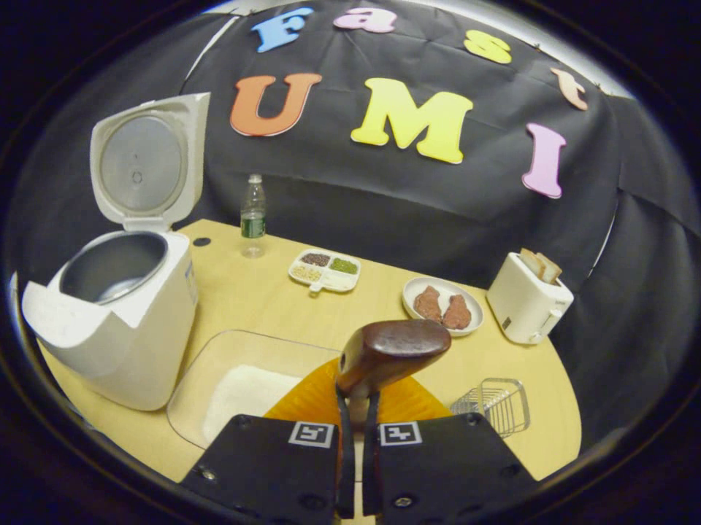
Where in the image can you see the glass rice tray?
(233, 364)

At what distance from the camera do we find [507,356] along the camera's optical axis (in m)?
0.385

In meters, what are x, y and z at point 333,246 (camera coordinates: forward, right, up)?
(0.807, -0.059, 0.064)

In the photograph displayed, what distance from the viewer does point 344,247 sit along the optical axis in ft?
2.632

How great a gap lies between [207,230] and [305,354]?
0.644 metres

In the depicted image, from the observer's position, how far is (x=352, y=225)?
766 mm

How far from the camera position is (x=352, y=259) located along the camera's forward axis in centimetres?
65.2

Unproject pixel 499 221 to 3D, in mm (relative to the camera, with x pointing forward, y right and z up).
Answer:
(675, 506, 162)

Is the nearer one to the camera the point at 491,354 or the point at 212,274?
the point at 491,354

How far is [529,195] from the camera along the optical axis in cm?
61.1

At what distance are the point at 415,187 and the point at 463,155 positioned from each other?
0.207 meters

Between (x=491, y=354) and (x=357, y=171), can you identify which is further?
(x=357, y=171)

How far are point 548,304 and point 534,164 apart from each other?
57.5cm

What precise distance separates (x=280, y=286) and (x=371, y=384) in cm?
45.4

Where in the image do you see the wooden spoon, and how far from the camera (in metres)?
(390, 354), 0.064 metres

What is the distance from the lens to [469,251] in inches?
29.08

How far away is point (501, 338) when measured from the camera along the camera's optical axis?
441mm

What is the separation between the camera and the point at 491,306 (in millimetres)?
552

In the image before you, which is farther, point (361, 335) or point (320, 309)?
point (320, 309)
